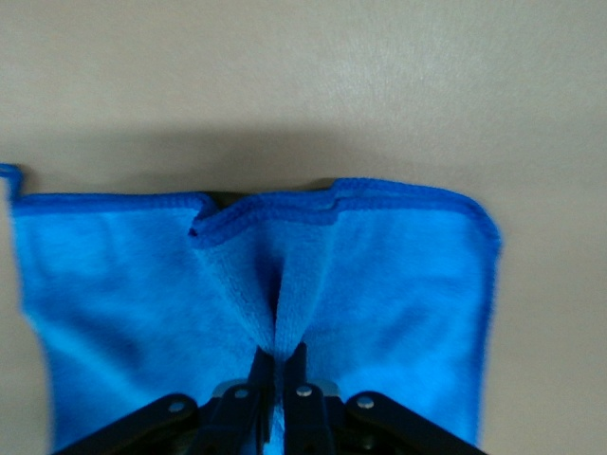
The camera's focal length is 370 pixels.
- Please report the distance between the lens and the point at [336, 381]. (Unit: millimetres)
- 167 millimetres
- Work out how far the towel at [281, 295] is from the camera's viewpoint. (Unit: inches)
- 5.6 inches
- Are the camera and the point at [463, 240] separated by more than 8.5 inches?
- No
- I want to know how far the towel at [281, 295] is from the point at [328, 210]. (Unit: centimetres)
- 3.8 centimetres
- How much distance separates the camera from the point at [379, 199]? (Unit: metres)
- 0.151 metres
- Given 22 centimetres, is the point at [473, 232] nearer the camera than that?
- Yes
